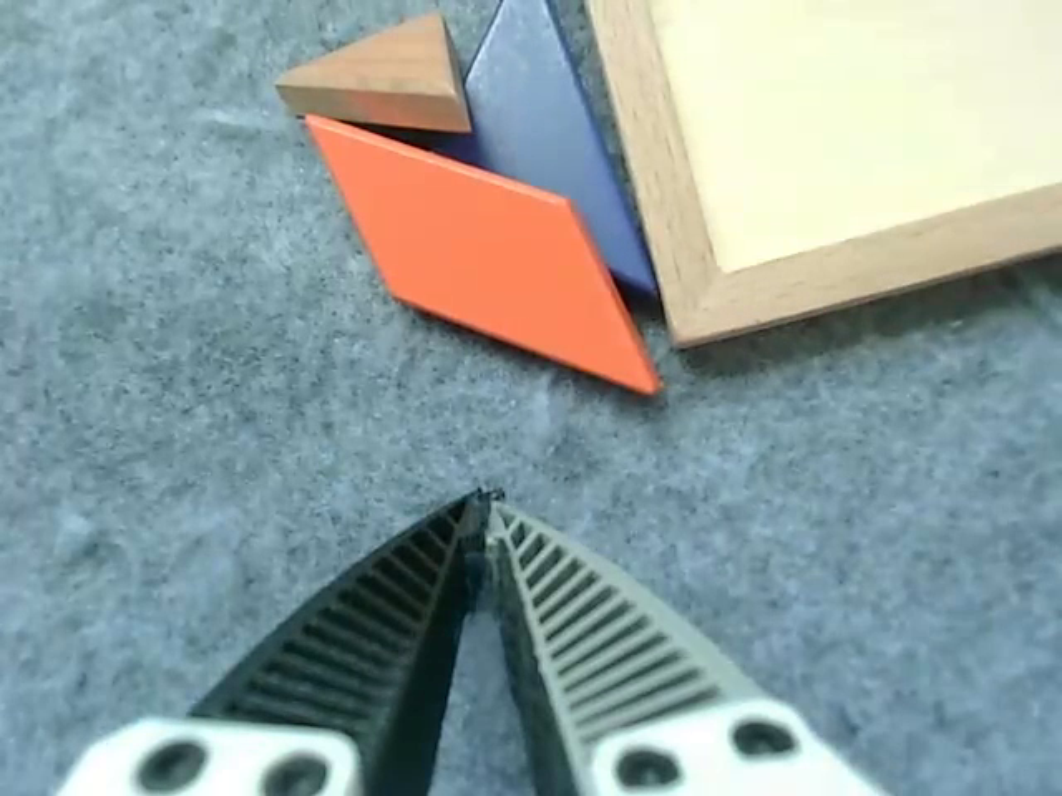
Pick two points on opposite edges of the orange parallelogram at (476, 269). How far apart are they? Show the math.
Real span ~ 2.4 cm
Endpoints: (456, 323), (510, 180)
Span in the image = sqrt((510 - 456)**2 + (323 - 180)**2) = 153 px
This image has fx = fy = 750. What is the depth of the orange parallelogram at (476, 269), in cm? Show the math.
Depth = focal length * real span / span in the image = 750 * 2.4 / 153 = 11.8 cm
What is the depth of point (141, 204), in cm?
14.4
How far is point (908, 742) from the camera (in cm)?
11.8
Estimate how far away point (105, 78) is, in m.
0.149
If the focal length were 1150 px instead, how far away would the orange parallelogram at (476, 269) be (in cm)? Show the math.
Depth = focal length * real span / span in the image = 1150 * 2.4 / 153 = 18.0 cm
